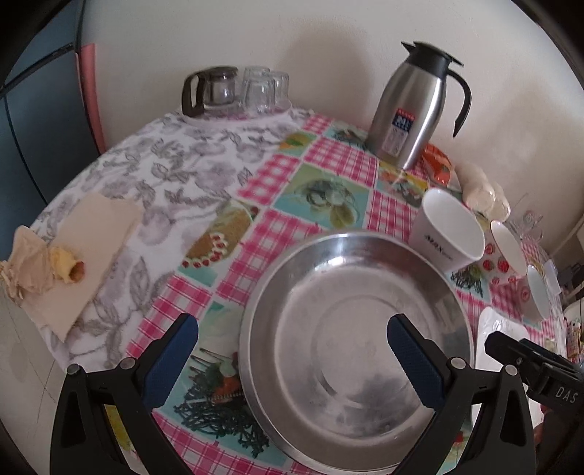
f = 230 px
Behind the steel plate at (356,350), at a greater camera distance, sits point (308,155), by 167mm.
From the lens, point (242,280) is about 210mm away.
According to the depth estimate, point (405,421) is 144mm from the camera.
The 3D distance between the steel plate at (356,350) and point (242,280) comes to 126mm.
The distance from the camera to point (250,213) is 260mm.
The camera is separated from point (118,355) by 143mm.
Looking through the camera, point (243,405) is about 145mm away.
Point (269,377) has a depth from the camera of 158mm.
